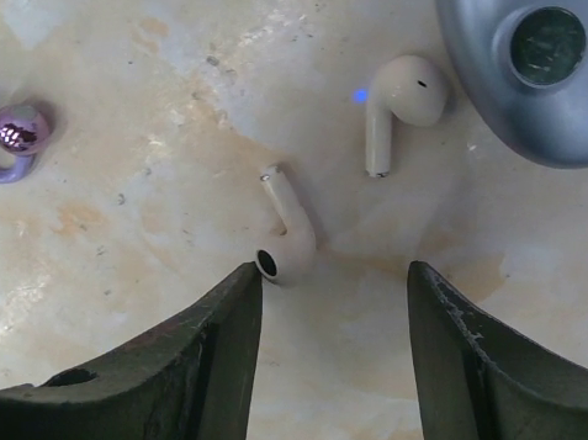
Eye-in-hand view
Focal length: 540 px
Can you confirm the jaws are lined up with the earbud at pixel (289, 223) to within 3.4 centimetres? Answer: Yes
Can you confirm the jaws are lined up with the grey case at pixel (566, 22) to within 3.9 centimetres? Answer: No
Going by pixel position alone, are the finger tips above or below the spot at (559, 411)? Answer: Above
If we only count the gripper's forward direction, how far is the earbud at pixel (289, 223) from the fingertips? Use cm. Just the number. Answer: 0.9
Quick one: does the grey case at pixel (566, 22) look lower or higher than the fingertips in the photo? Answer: Higher
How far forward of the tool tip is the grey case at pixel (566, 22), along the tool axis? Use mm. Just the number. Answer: 10
